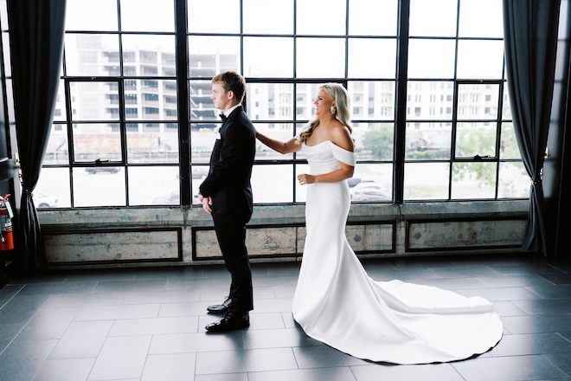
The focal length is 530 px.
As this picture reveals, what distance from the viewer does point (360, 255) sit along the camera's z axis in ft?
17.7

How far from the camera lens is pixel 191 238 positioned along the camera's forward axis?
5156 millimetres

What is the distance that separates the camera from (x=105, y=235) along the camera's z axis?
506 centimetres

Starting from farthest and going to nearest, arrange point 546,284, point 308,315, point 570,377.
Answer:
point 546,284, point 308,315, point 570,377

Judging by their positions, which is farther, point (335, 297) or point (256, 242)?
point (256, 242)

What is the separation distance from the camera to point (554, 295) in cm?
432

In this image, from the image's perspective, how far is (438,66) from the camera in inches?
212

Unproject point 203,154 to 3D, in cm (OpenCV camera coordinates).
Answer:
(-80, -35, 518)

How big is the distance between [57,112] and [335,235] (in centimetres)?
297

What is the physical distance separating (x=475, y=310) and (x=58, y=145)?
3.92m

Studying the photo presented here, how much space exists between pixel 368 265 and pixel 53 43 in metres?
3.53

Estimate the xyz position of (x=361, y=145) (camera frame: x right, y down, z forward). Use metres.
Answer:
(0.77, -0.46, 5.41)

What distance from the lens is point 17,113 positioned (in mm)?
4664

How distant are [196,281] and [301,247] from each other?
1.15 m

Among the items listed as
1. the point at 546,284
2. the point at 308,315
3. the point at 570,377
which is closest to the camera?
the point at 570,377

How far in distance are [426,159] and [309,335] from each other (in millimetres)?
2698

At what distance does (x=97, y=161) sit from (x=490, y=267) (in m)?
3.90

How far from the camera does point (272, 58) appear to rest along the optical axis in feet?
16.9

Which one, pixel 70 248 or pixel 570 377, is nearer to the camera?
pixel 570 377

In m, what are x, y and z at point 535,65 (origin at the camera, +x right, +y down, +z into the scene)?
(2.48, -1.24, 5.25)

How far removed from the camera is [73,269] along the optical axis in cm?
504

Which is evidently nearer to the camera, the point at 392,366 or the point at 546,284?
the point at 392,366

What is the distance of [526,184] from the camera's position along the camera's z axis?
5.71 metres
